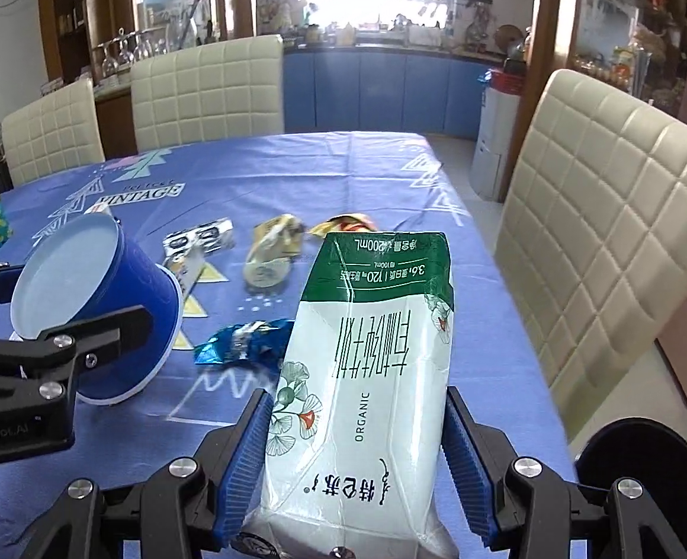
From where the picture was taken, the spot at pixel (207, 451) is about 0.083 m away.
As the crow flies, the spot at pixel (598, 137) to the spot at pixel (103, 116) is 1.818 m.
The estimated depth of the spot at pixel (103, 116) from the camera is 1.307 m.
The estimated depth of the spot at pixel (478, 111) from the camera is 2.820 m.
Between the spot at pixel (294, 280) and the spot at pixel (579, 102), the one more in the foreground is the spot at pixel (294, 280).
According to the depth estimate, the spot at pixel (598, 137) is 0.374 m from the camera.
